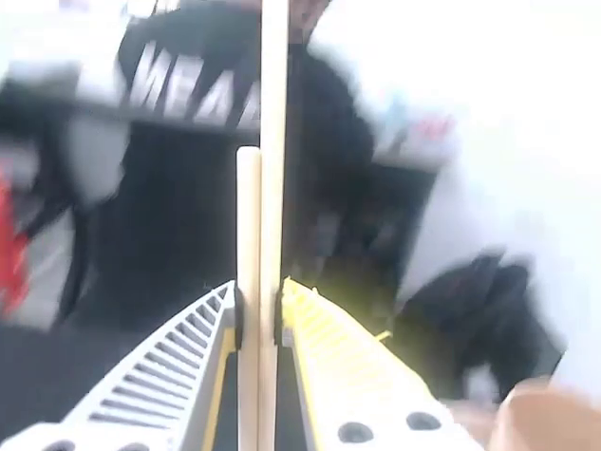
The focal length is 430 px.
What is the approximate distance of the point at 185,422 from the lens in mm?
76

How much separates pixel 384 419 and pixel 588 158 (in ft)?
3.569

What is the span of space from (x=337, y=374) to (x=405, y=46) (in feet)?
4.058

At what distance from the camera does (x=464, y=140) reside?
44.74 inches

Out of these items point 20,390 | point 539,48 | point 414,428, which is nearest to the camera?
point 414,428

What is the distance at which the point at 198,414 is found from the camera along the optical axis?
3.29 inches

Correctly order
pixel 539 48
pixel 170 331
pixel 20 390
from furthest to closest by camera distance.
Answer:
pixel 539 48 → pixel 20 390 → pixel 170 331

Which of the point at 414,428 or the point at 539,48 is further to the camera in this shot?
the point at 539,48

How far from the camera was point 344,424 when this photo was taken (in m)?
0.075

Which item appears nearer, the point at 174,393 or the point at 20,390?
the point at 174,393

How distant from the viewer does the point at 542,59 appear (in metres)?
1.007

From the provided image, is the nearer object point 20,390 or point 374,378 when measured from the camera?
point 374,378

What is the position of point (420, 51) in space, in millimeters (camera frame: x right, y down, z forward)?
(319, -464, 1160)

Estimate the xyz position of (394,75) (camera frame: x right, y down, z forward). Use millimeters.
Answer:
(260, -416, 1203)

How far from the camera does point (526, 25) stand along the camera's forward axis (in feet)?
3.326

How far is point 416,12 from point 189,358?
1.253m

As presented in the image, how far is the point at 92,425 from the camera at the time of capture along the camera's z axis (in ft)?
0.231

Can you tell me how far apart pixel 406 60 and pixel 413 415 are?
123.4 cm

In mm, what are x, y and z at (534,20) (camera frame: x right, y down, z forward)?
(537, -472, 1001)

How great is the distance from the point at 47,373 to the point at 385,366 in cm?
47.5

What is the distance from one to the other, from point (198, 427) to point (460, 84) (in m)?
1.202

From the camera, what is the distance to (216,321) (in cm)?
10.6

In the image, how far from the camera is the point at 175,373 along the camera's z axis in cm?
8.8
